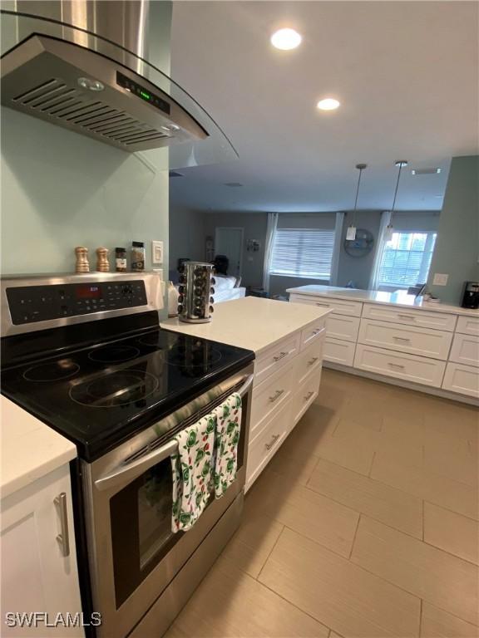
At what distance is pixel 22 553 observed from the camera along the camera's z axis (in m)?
0.54

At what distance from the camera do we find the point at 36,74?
28.2 inches

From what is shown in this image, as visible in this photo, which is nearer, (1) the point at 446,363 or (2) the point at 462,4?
(2) the point at 462,4

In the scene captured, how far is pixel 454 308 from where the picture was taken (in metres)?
2.73

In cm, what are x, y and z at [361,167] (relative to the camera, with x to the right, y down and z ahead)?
(138, -172, 328)

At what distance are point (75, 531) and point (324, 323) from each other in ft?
6.30

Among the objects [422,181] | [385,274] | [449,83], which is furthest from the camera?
[385,274]

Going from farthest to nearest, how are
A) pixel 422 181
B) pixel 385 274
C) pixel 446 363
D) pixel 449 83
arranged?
pixel 385 274 > pixel 422 181 > pixel 446 363 > pixel 449 83

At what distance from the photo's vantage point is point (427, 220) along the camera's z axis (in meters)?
5.83

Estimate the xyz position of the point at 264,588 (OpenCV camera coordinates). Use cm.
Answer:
(10, 108, 116)

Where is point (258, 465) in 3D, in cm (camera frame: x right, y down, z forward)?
(10, 76, 149)

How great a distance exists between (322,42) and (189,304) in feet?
4.80

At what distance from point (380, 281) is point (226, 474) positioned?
21.1ft

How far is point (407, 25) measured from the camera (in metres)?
1.29

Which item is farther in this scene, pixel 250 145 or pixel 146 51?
pixel 250 145

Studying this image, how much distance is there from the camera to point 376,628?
3.46ft

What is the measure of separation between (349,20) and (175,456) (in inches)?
74.7

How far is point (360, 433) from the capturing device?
87.3 inches

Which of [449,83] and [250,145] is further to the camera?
[250,145]

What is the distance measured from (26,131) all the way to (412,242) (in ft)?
22.1

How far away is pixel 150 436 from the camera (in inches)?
28.6

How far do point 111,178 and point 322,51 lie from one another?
4.21 feet

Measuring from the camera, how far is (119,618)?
0.77m
